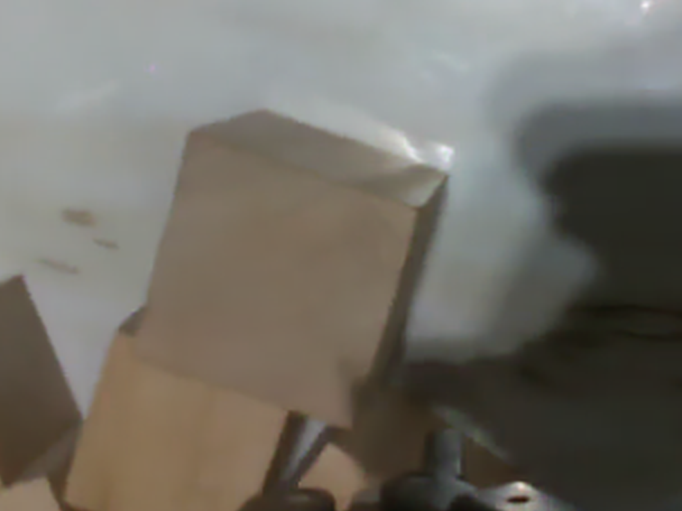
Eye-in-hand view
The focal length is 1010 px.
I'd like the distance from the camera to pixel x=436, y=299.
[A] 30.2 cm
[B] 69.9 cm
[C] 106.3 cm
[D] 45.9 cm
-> [A] 30.2 cm
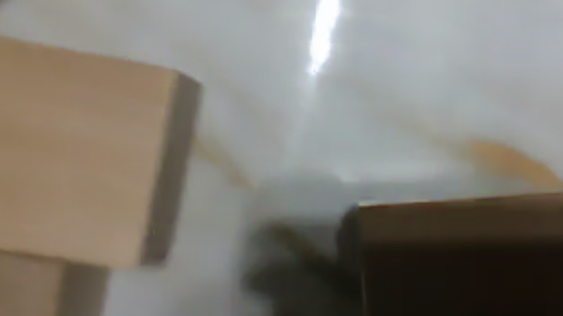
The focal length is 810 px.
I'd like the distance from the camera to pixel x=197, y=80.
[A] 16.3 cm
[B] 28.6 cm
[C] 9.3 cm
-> [B] 28.6 cm
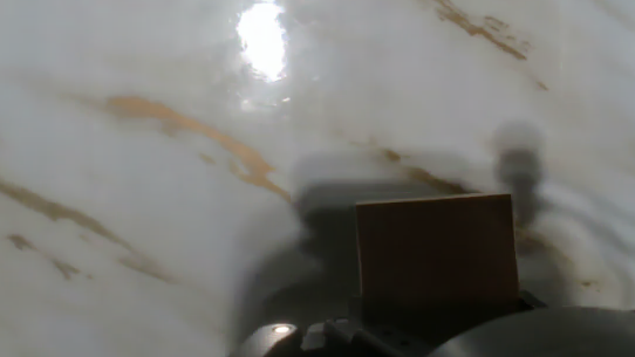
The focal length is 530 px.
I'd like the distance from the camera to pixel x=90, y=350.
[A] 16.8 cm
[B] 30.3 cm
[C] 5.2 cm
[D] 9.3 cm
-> [B] 30.3 cm
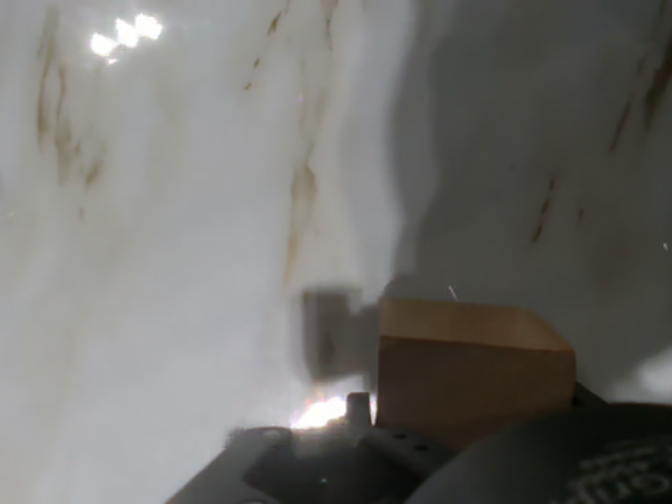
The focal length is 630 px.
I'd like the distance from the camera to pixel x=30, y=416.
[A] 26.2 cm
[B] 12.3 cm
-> [A] 26.2 cm
